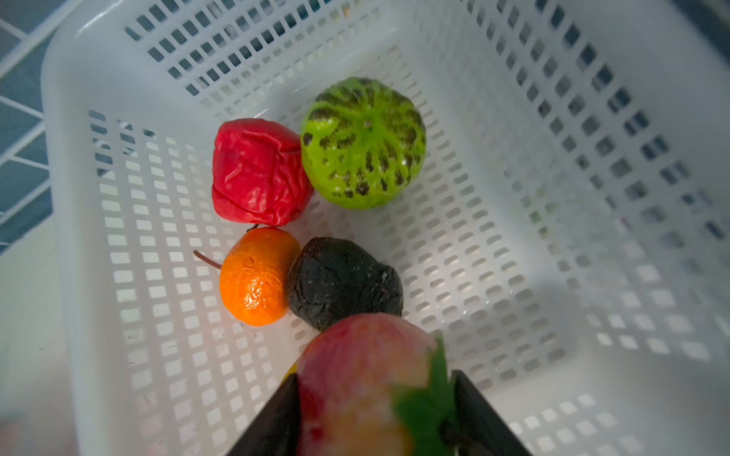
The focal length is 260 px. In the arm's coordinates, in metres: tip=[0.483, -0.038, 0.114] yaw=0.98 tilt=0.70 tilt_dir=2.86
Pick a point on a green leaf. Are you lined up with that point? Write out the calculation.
Green leaf: pixel (421, 407)
Spot straight below the gripper: (368, 380)
Offset right in the picture ≈ 0.020 m
Offset up in the picture ≈ 0.000 m
Picture right, in the arm's axes = (cos(yaw), sin(yaw)) = (cos(0.98), sin(0.98)) = (0.557, 0.830)
Picture up, in the arm's axes = (-sin(yaw), cos(yaw)) = (-0.830, 0.557)
Move = offset right * picture right + offset up * picture up = 0.020 * (0.557, 0.830) + 0.000 * (-0.830, 0.557) = (0.011, 0.017) m
New position = tip + move = (0.483, -0.038) + (0.011, 0.017) = (0.494, -0.021) m
Distance to move = sqrt(0.011^2 + 0.017^2) = 0.02025 m
Lined up (within 0.02 m)? 0.02025 >= 0.02, so no
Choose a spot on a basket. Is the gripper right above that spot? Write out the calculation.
Basket: pixel (67, 198)
Spot straight below the gripper: (368, 380)
Offset right in the picture ≈ -0.160 m
Offset up in the picture ≈ 0.073 m
Picture right, in the arm's axes = (cos(yaw), sin(yaw)) = (cos(0.98), sin(0.98)) = (0.557, 0.830)
Picture up, in the arm's axes = (-sin(yaw), cos(yaw)) = (-0.830, 0.557)
Move = offset right * picture right + offset up * picture up = -0.160 * (0.557, 0.830) + 0.073 * (-0.830, 0.557) = (-0.150, -0.092) m
New position = tip + move = (0.483, -0.038) + (-0.150, -0.092) = (0.333, -0.130) m
Distance to move = sqrt((-0.150)^2 + (-0.092)^2) = 0.176 m
Lined up (within 0.02 m)? 0.176 >= 0.02, so no
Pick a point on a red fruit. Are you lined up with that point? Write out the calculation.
Red fruit: pixel (257, 173)
Spot straight below the gripper: (368, 380)
Offset right in the picture ≈ -0.077 m
Offset up in the picture ≈ 0.095 m
Picture right, in the arm's axes = (cos(yaw), sin(yaw)) = (cos(0.98), sin(0.98)) = (0.557, 0.830)
Picture up, in the arm's axes = (-sin(yaw), cos(yaw)) = (-0.830, 0.557)
Move = offset right * picture right + offset up * picture up = -0.077 * (0.557, 0.830) + 0.095 * (-0.830, 0.557) = (-0.122, -0.011) m
New position = tip + move = (0.483, -0.038) + (-0.122, -0.011) = (0.361, -0.049) m
Distance to move = sqrt((-0.122)^2 + (-0.011)^2) = 0.122 m
Lined up (within 0.02 m)? 0.122 >= 0.02, so no
